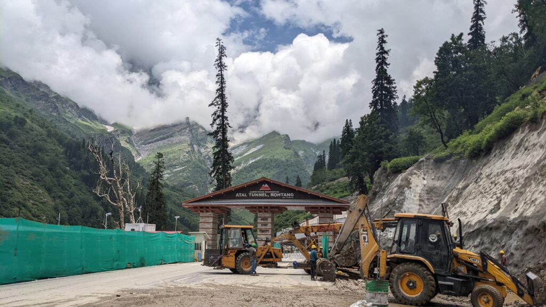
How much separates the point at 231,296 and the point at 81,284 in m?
6.42

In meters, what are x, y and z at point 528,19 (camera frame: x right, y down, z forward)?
(30.66, -16.02, 50.88)

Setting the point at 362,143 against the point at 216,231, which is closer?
the point at 216,231

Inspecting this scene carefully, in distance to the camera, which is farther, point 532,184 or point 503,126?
point 503,126

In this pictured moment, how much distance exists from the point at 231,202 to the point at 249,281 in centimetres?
1965

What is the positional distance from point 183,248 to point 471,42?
67.7 m

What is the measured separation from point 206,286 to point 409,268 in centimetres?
768

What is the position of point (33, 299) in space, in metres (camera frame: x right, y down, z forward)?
(-6.39, 3.90, 11.31)

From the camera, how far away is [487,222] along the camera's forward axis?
21375 millimetres

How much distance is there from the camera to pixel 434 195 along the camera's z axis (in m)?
37.3

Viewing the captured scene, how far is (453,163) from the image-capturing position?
3762 cm

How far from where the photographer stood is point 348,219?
1448cm

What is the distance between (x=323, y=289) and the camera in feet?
51.8

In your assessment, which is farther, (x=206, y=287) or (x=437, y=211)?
(x=437, y=211)

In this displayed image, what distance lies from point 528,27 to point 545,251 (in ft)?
161

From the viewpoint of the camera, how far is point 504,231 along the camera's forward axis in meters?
19.5

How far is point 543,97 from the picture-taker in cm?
2911

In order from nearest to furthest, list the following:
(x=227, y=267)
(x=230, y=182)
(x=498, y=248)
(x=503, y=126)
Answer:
(x=498, y=248) < (x=227, y=267) < (x=503, y=126) < (x=230, y=182)

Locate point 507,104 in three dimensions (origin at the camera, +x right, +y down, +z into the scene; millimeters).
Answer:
(21208, -4454, 38312)

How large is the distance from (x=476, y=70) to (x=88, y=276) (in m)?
48.7

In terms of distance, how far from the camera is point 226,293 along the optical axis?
13.6 m

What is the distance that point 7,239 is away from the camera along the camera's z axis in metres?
16.0

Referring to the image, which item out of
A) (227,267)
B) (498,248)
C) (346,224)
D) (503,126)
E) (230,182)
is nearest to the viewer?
(346,224)
